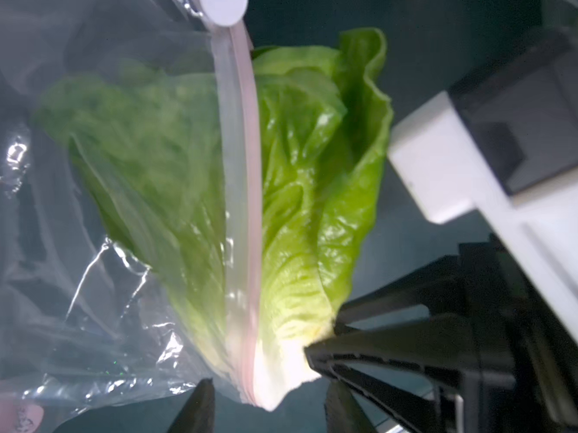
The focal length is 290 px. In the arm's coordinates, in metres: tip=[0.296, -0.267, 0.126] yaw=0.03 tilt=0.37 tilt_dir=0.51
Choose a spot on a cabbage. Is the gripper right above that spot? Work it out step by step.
Cabbage: pixel (136, 130)
Going straight down, the gripper lands at: (254, 355)
Gap right in the picture ~ -0.034 m
Gap up in the picture ~ 0.079 m
Picture right, in the arm's axes = (cos(yaw), sin(yaw)) = (cos(0.03), sin(0.03)) = (1.000, 0.030)
Picture up, in the arm's axes = (-sin(yaw), cos(yaw)) = (-0.030, 1.000)
Move = gap right * picture right + gap up * picture up = -0.034 * (1.000, 0.030) + 0.079 * (-0.030, 1.000) = (-0.036, 0.078) m
Goal = tip + move = (0.296, -0.267) + (-0.036, 0.078) = (0.260, -0.189) m
Length of the move = sqrt((-0.036)**2 + 0.078**2) = 0.086 m
Lined up (within 0.02 m)? 0.086 >= 0.02, so no
